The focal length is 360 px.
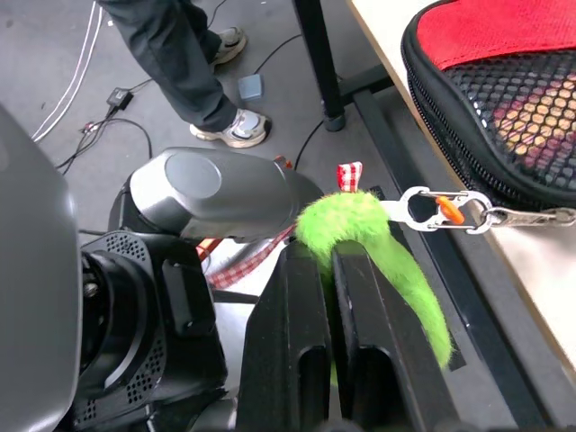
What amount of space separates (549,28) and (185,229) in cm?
26.2

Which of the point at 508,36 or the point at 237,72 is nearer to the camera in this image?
the point at 508,36

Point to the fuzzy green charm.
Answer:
(370, 244)

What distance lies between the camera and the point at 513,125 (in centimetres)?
15.5

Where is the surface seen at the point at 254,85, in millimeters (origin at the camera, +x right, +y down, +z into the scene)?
(-101, -455, 1230)

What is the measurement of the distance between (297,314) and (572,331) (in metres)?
0.153

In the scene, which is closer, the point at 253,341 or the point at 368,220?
the point at 253,341

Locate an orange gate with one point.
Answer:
(442,207)

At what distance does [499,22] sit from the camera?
0.182 meters

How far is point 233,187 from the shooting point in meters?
0.316

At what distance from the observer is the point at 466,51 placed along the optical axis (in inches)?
6.92

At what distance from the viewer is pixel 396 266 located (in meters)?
0.101

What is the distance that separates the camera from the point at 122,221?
273 mm

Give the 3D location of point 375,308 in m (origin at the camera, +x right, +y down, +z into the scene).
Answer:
(0.018, 0.018, 0.068)

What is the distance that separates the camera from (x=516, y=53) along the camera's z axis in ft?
0.559

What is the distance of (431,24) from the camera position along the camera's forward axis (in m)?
0.190

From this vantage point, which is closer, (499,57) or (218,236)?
(499,57)

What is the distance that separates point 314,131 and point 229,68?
0.431m

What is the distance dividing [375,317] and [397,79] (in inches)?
7.63
